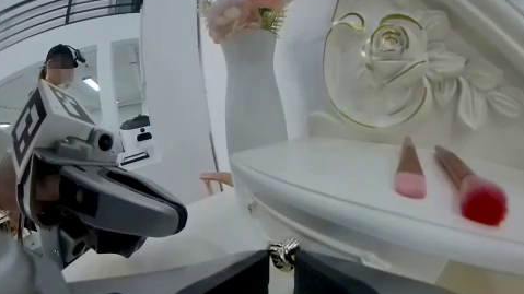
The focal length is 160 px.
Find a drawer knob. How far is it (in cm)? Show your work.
Position in the image: (284, 254)
Edges: (282, 243), (288, 271)
Apparent span = sqrt((288 - 282)^2 + (271 - 243)^2) = 29 px
Physical span ≈ 1.6 cm
Depth = focal length * physical span / apparent span = 160 * 1.6 / 29 = 8.8 cm
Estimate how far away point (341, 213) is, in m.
0.069
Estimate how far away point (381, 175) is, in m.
0.091
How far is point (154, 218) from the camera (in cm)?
9.9
